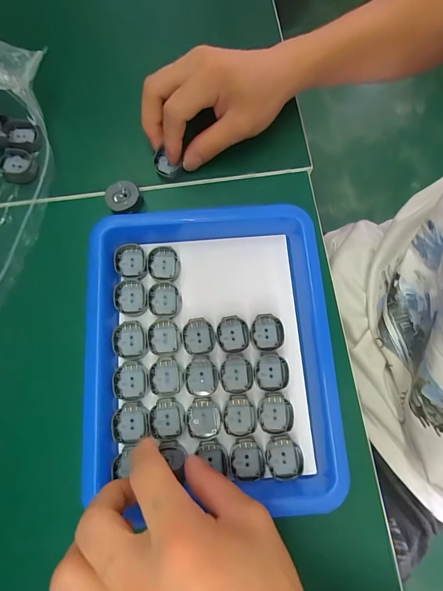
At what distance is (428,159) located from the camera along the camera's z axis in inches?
44.56

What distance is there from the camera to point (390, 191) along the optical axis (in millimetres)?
1112

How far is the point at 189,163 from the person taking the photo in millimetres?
283

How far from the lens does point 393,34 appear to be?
11.56 inches

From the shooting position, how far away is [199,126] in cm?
26.4

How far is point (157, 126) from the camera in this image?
0.898 ft

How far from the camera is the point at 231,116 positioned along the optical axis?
253 millimetres

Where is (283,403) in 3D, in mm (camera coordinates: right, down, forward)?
(45, 79, 238)

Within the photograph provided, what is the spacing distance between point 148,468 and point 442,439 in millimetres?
233

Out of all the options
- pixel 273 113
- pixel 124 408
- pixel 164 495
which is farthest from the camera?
pixel 273 113

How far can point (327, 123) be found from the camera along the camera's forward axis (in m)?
1.043

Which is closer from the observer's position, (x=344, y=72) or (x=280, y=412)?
(x=280, y=412)

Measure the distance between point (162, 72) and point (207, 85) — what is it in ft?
0.137

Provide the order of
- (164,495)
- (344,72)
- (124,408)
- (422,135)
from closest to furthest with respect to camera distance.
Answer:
(164,495) < (124,408) < (344,72) < (422,135)

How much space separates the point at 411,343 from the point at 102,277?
27.9 centimetres

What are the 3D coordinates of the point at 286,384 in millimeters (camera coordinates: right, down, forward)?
(48, 66, 240)

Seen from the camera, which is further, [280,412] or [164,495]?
[280,412]

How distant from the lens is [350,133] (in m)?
1.098

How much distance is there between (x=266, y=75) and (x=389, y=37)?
0.456 feet

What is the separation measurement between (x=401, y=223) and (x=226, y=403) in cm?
24.6

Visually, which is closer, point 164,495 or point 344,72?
point 164,495

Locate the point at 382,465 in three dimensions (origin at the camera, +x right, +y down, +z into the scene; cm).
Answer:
(16.1, 17.1, 32.7)
